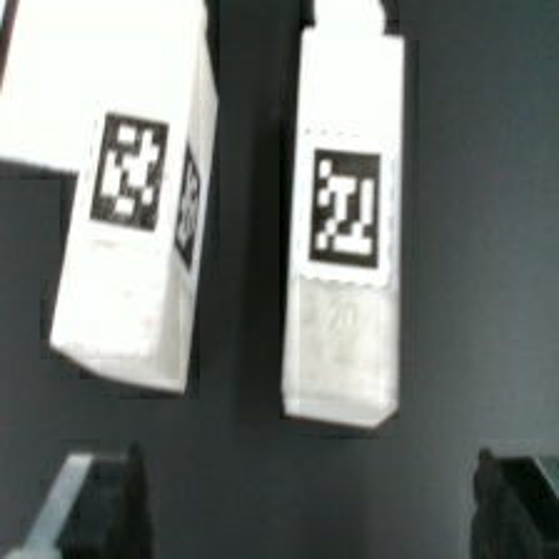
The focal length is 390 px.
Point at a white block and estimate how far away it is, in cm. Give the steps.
Pixel: (343, 328)
Edge pixels: (293, 212), (398, 213)
Apparent size = sqrt((398 - 293)^2 + (213 - 212)^2) = 105 px
Real size: about 2.9 cm
Depth = focal length * real size / apparent size = 390 * 2.9 / 105 = 10.8 cm
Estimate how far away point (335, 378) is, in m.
0.102
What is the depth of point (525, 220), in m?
0.140
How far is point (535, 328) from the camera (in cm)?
13.5
